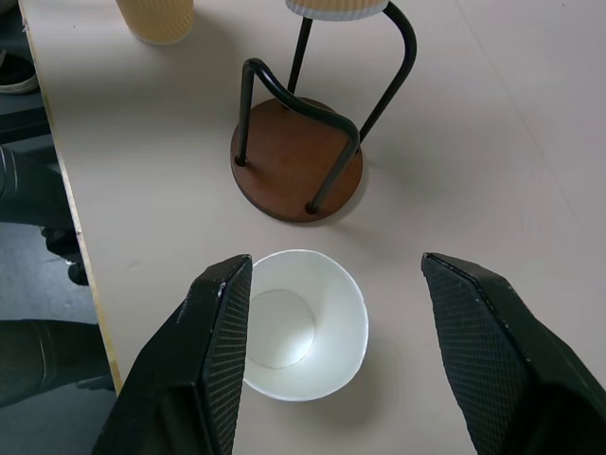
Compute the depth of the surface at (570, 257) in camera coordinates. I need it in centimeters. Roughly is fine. About 33cm from the camera.
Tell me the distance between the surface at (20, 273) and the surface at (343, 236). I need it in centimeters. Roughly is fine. Approximately 93cm.
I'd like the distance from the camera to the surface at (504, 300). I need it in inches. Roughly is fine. About 3in from the camera.
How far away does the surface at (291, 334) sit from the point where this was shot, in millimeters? Looks like 256mm.
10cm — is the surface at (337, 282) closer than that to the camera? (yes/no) No.
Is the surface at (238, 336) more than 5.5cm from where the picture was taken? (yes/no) Yes.
